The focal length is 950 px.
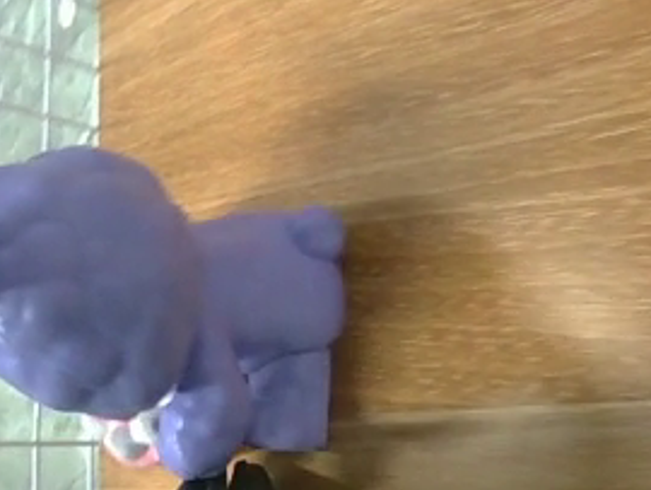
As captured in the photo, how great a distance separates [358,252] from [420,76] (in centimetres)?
2.6

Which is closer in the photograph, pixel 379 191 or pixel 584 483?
pixel 584 483

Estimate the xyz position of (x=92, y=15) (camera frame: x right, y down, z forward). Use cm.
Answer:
(-5.5, -5.3, 22.7)

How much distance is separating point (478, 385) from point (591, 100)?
3.7 centimetres

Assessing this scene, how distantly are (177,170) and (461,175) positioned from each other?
6.4 centimetres

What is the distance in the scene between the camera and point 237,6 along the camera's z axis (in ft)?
0.549

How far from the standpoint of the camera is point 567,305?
115mm

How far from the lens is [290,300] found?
13.1cm

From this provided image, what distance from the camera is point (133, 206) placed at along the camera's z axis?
0.114 m

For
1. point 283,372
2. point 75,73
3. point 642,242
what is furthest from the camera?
point 75,73

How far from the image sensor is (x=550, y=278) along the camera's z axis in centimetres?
11.7

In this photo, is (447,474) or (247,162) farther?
(247,162)

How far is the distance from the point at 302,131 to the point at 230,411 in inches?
1.93

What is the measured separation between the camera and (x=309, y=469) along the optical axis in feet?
0.461

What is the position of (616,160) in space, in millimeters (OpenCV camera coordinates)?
(33, -9, 113)

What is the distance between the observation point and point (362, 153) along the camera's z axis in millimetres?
142

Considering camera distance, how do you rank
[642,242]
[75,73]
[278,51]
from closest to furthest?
1. [642,242]
2. [278,51]
3. [75,73]

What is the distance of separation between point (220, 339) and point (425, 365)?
0.028 meters

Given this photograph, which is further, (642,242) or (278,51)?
(278,51)

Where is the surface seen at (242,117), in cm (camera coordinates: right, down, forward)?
(-1.4, -2.1, 16.3)

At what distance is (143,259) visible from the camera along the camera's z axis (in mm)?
113

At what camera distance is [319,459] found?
14.0cm

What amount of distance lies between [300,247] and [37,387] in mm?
42
